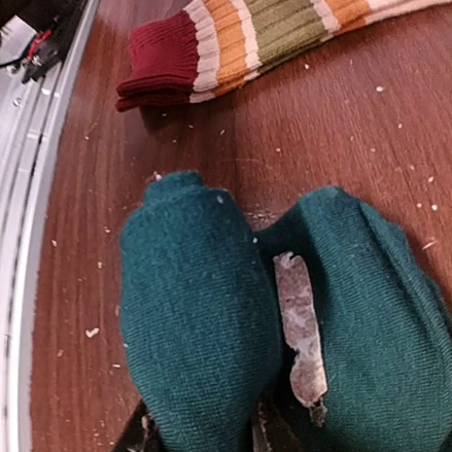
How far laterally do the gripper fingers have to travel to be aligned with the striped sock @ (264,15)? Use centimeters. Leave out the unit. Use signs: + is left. -2.7
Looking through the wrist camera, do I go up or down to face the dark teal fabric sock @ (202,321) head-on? up
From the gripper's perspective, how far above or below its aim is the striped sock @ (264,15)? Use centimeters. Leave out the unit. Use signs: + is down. -11.4
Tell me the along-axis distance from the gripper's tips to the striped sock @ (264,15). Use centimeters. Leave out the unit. 10.4
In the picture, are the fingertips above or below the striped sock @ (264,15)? below
